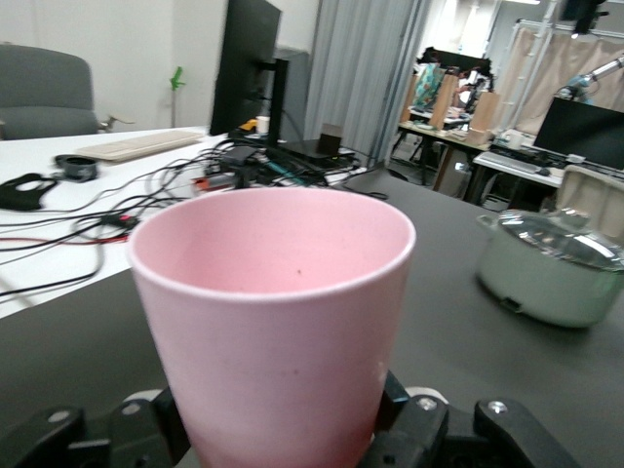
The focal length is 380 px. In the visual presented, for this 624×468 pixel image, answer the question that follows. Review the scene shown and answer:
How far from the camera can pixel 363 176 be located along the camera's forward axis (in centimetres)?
131.2

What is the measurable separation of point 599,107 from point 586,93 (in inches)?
32.26

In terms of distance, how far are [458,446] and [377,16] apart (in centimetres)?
258.7

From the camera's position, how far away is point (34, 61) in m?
1.660

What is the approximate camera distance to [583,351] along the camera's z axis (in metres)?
0.632

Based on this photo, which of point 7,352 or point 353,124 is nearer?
point 7,352

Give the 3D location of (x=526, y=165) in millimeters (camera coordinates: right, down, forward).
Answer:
(1289, -443, 2285)

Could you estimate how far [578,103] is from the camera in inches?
87.58

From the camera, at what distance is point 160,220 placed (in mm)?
104

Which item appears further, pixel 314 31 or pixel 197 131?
pixel 314 31

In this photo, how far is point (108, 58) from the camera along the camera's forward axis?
2110 millimetres

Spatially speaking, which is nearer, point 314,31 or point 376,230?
point 376,230

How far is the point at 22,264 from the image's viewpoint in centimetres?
55.8

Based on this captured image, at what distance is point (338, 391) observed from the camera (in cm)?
8.6

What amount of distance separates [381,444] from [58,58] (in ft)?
7.265

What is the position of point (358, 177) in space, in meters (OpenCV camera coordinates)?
(0.146, -0.204, 1.284)

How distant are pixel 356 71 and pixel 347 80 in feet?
0.264
